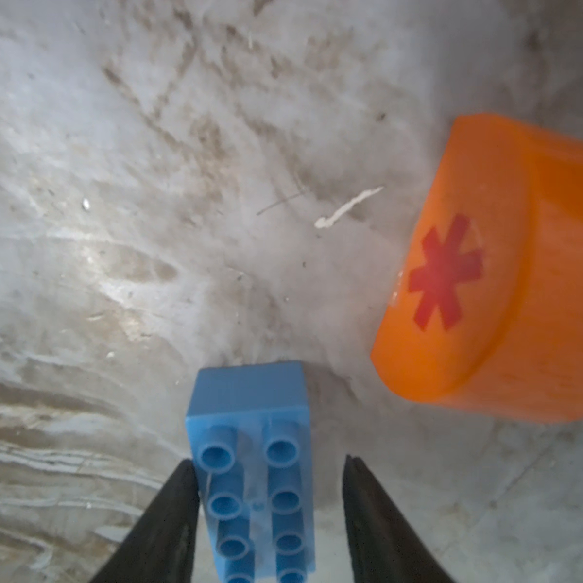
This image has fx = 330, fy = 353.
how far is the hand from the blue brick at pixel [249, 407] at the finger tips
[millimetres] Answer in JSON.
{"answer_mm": 27}
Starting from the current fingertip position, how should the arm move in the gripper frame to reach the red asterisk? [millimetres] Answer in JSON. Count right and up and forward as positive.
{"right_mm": 36, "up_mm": 61, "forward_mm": 1}
